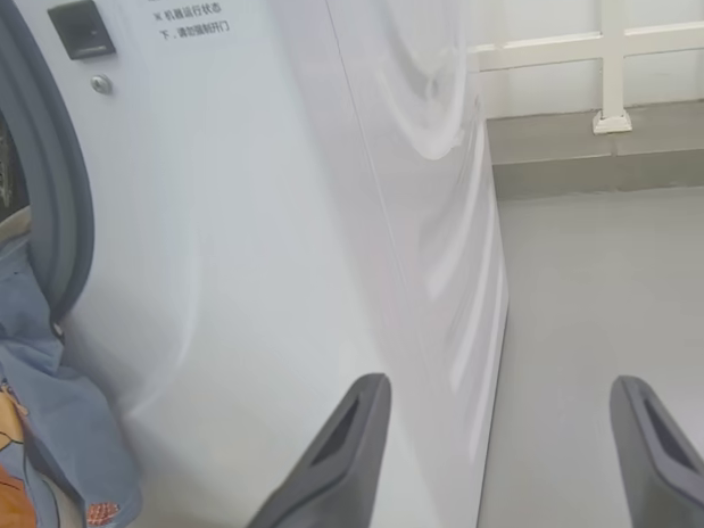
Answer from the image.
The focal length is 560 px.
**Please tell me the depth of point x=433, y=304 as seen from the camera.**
approx. 0.417 m

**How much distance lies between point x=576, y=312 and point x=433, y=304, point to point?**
approx. 0.425 m

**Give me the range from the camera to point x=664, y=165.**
approx. 0.981 m

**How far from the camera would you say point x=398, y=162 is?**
approx. 0.359 m

